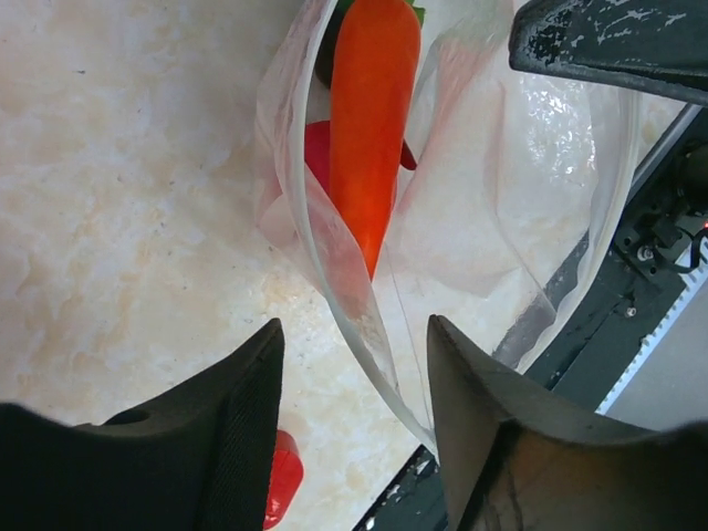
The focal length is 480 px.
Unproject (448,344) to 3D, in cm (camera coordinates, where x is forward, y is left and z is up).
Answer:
(11.9, -2.4, -2.0)

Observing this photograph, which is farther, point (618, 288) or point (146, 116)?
point (618, 288)

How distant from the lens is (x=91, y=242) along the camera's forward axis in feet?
1.02

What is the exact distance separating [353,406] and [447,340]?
272 millimetres

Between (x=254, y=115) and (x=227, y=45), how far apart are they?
47 millimetres

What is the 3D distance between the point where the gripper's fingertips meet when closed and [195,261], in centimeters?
21.3

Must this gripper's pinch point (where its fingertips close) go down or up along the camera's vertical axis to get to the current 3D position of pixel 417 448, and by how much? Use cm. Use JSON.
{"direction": "down", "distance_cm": 13.4}

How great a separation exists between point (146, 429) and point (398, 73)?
0.21m

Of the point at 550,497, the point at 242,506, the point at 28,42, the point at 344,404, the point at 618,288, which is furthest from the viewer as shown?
the point at 618,288

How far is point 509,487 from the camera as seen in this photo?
68mm

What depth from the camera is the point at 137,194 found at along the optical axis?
1.033 feet

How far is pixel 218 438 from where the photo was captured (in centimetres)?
7.4

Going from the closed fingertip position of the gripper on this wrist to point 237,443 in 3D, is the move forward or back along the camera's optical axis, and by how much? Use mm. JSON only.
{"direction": "back", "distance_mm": 64}

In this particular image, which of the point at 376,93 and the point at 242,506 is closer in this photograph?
the point at 242,506

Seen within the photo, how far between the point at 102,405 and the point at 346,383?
0.567 feet

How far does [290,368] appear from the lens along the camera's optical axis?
358 millimetres

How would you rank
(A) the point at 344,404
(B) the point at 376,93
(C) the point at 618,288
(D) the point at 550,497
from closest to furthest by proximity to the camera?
(D) the point at 550,497 → (B) the point at 376,93 → (A) the point at 344,404 → (C) the point at 618,288

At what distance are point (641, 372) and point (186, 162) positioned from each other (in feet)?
1.42

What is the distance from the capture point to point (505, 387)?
0.294 ft

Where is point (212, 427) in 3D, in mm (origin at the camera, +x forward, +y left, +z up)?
(72, 21, -24)

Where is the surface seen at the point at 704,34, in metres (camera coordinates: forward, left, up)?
(0.109, -0.081, 0.054)

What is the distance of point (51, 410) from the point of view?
1.047 feet

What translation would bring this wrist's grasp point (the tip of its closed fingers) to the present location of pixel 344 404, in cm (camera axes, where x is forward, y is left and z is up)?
(22.4, 0.9, -8.9)

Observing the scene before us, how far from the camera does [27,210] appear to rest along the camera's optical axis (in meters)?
0.30

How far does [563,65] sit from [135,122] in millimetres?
274

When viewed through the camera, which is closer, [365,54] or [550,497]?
[550,497]

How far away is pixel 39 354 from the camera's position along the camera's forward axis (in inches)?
12.31
